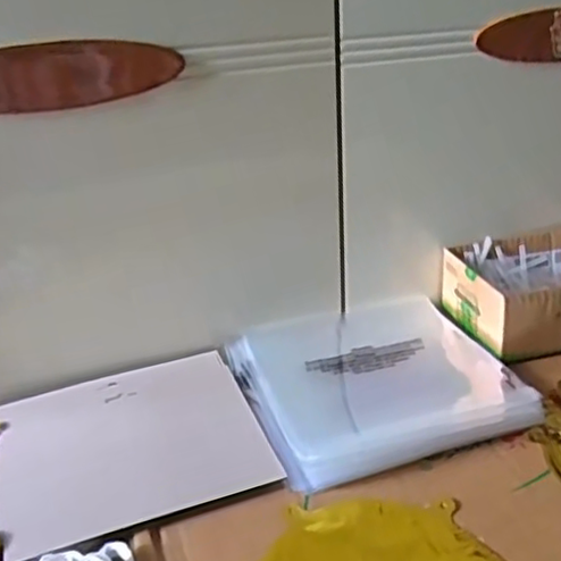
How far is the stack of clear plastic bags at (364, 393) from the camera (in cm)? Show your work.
Edge pixels: (285, 472), (541, 395)
Physical span ≈ 23.8 cm
Apparent span = sqrt((541 - 285)^2 + (472 - 395)^2) = 267 px
Focal length ≈ 720 px
Depth = focal length * physical span / apparent span = 720 * 23.8 / 267 = 64.2 cm
